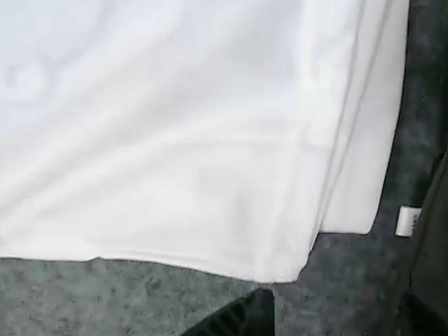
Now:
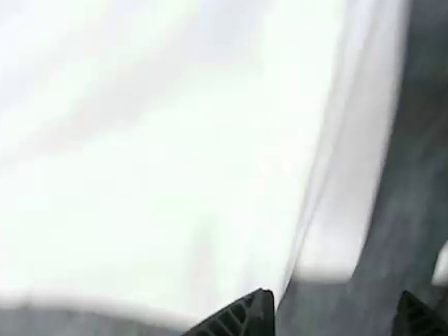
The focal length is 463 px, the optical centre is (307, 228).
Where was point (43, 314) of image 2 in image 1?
[67, 270]
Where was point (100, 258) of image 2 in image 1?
[113, 222]
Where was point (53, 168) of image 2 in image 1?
[70, 146]
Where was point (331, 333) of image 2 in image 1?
[312, 284]
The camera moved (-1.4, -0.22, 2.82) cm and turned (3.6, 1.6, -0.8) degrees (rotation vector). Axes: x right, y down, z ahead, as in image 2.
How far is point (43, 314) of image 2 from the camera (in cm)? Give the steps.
In image 1: (67, 270)
Lens distortion: small
Without the rotation = (67, 270) rotated by (-3.6, -1.6, 0.8) degrees = (48, 297)
Shift in y = 297 - 314 = -17 px
Pixels from centre = 297 - 228 = 69 px
Depth = (focal length * move down - pixels from centre * move ahead) / shift = (463 * (-0.22) - 69 * 2.82) / (-17) = (-101.86 - 194.58) / (-17) = -296.44 / (-17) = 17.4 cm
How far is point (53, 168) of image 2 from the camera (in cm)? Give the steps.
In image 1: (70, 146)
Lens distortion: small
Without the rotation = (70, 146) rotated by (-3.6, -1.6, 0.8) degrees = (57, 171)
Shift in x = 57 - 53 = 4 px, too small to triangulate
Depth: about 16.3 cm
